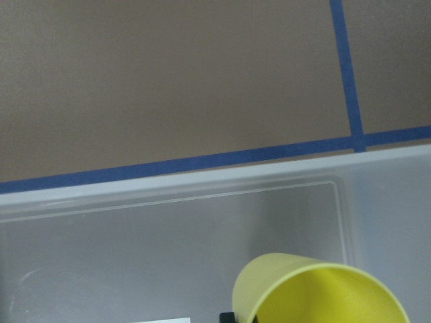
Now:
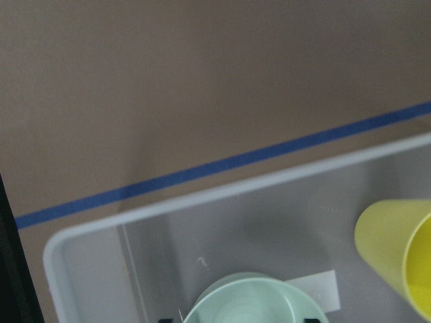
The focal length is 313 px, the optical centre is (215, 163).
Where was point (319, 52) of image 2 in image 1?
[209, 57]
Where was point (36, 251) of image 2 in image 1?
out of view
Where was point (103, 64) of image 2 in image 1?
out of view
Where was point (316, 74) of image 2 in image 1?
[203, 81]
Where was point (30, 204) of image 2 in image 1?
out of view
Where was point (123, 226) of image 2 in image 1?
out of view
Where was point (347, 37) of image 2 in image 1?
[243, 44]
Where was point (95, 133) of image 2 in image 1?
out of view
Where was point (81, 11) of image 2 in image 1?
out of view
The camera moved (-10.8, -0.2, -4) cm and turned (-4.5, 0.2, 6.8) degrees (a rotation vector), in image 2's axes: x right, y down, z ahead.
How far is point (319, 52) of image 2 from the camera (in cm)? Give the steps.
In image 1: (209, 57)
Lens distortion: small
With the camera's turn undone = (209, 57) rotated by (4.5, -0.2, -6.8) degrees = (193, 30)
Shift in x = 193 - 319 = -126 px
Pixels from centre = 193 - 215 = -22 px
Depth = (focal length * move right - pixels from centre * move ahead) / shift = (313 * (-10.8) - (-22) * (-4)) / (-126) = (-3380.4 - 88) / (-126) = -3468.4 / (-126) = 27.5 cm
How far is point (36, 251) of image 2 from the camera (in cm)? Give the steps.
In image 1: out of view, so can't triangulate
Depth ~ 26.2 cm
